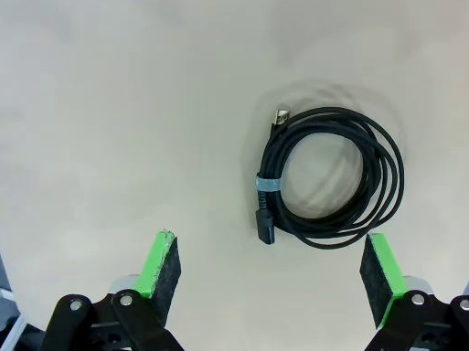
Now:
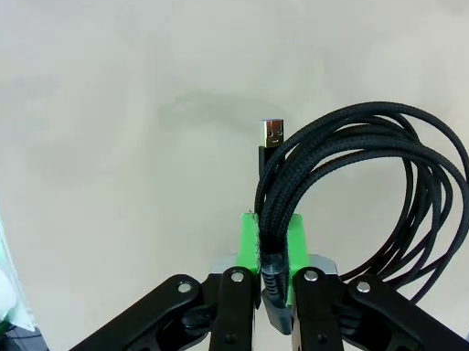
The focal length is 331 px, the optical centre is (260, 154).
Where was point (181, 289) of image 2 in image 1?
on the gripper
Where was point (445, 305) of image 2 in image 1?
out of view
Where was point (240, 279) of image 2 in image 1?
on the gripper
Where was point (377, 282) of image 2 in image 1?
on the gripper
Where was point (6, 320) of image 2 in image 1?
out of view
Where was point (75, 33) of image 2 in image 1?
out of view
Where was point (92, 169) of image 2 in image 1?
out of view
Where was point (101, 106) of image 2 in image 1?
out of view
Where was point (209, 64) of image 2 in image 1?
out of view
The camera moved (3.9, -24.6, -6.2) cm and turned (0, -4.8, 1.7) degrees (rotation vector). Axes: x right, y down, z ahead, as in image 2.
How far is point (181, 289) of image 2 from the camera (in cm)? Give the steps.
Match in image 1: it moves with the camera, so can't triangulate
Depth: about 9.6 cm
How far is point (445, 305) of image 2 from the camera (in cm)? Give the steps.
Match in image 1: out of view, so can't triangulate
Depth: about 33.2 cm
